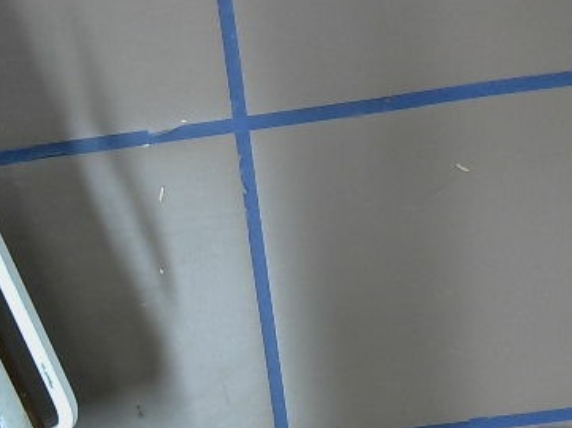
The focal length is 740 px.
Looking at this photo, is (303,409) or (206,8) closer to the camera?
(206,8)

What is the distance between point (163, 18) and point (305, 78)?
100 mm

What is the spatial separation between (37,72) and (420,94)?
0.833ft

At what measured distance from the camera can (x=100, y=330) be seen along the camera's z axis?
51.5 cm

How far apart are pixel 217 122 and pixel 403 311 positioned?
0.18 metres

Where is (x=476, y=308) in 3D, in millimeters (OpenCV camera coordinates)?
(133, 66, 518)

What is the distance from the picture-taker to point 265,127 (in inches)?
19.75

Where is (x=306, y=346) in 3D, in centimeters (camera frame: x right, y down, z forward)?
(1.5, 9.4, 52.0)

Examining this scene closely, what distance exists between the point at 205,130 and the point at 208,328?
5.40 inches

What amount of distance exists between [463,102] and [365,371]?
0.20 m

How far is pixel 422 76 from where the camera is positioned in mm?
500

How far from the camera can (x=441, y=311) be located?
1.701ft

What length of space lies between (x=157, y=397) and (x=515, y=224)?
278 mm

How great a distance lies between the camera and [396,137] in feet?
1.65

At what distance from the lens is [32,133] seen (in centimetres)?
50.0

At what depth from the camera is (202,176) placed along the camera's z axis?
0.51 metres

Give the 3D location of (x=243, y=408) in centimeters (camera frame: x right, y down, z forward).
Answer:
(-3.1, 13.9, 52.4)

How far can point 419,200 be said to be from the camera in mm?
509

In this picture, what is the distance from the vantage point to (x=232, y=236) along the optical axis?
510 millimetres
